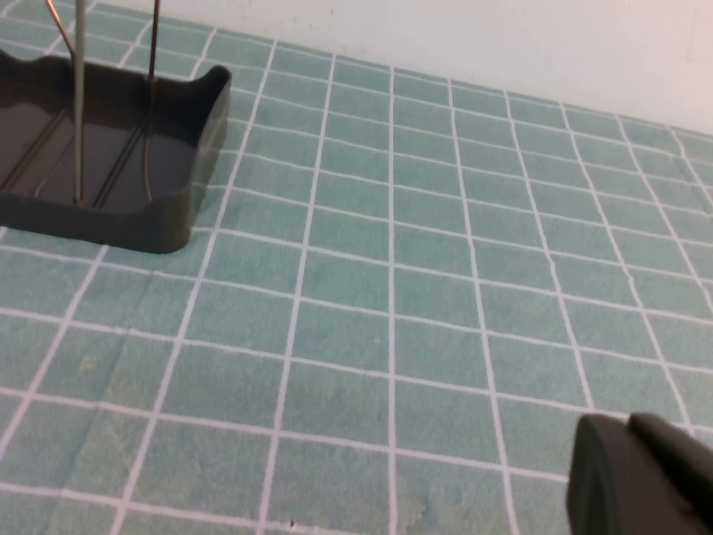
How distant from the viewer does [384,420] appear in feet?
0.928

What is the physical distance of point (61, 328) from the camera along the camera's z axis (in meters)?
0.284

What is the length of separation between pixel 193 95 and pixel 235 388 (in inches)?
8.43

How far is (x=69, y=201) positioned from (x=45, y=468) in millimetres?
158

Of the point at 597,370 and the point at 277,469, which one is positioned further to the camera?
the point at 597,370

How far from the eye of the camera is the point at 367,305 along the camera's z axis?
13.10 inches

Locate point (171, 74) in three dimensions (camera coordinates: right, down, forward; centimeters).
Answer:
(-12.6, -14.3, 46.7)

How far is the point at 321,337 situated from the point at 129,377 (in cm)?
8.5

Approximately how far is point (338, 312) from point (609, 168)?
0.276 meters

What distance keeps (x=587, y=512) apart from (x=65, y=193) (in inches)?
12.52

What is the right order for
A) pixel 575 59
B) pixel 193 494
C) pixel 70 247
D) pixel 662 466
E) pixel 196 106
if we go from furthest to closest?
pixel 575 59 > pixel 196 106 > pixel 70 247 > pixel 193 494 > pixel 662 466

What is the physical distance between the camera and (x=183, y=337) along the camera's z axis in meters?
0.293

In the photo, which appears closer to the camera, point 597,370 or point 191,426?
point 191,426

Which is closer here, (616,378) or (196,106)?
(616,378)

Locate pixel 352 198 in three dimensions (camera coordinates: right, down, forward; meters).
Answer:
(-0.001, -0.050, 0.400)

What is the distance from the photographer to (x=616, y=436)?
104mm

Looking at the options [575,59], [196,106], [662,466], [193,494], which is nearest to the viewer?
[662,466]

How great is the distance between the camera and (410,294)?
1.135ft

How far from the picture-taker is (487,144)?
1.593 feet

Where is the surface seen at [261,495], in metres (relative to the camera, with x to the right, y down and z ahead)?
(-0.034, 0.077, 0.247)

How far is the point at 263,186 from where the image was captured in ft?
1.279

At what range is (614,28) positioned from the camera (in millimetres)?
532

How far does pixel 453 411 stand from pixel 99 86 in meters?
0.290
